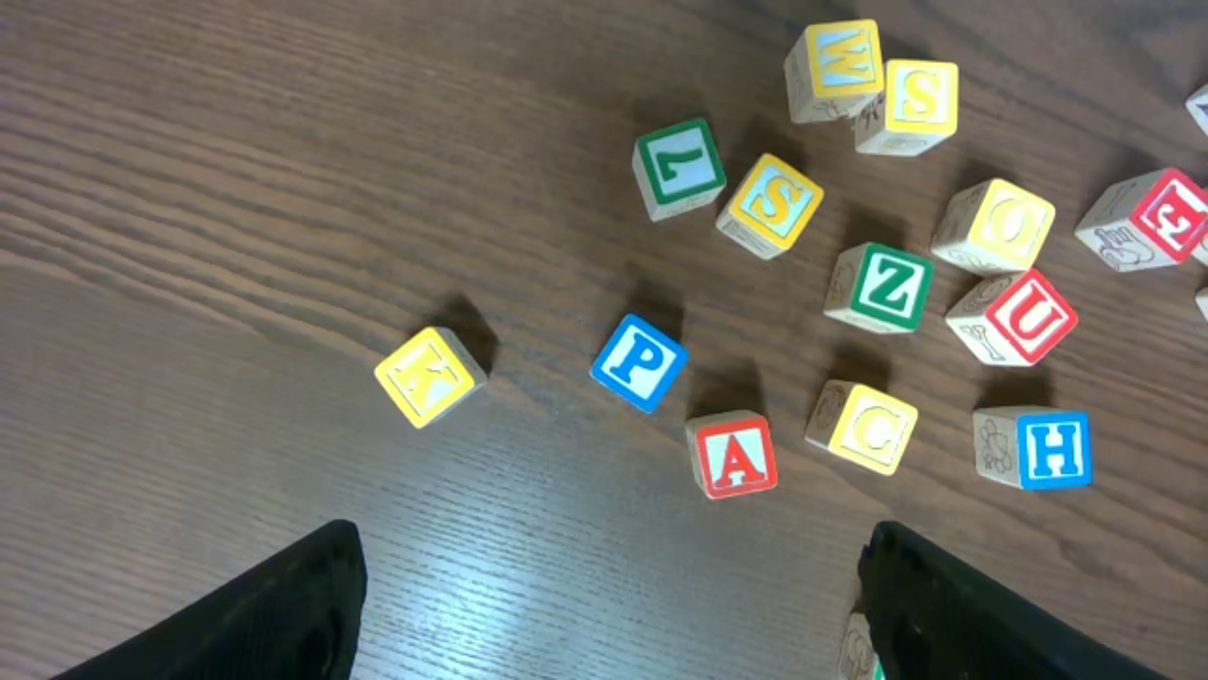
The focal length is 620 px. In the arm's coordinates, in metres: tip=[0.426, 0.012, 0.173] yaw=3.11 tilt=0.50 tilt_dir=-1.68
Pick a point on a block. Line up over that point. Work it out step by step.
Block: pixel (735, 454)
Spot straight below the gripper: (588, 433)
Offset right in the picture ≈ 0.058 m
Offset up in the picture ≈ -0.004 m
Picture right, in the arm's axes = (cos(yaw), sin(yaw)) = (cos(3.11), sin(3.11)) = (-1.000, 0.032)
Picture up, in the arm's axes = (-sin(yaw), cos(yaw)) = (-0.032, -1.000)
Move = offset right * picture right + offset up * picture up = 0.058 * (-1.000, 0.032) + (-0.004) * (-0.032, -1.000) = (-0.058, 0.006) m
Target = tip + move = (0.426, 0.012) + (-0.058, 0.006) = (0.368, 0.018) m
Length of the move = sqrt((-0.058)^2 + 0.006^2) = 0.058 m
Lined up already (within 0.02 m)? 0.058 >= 0.02, so no
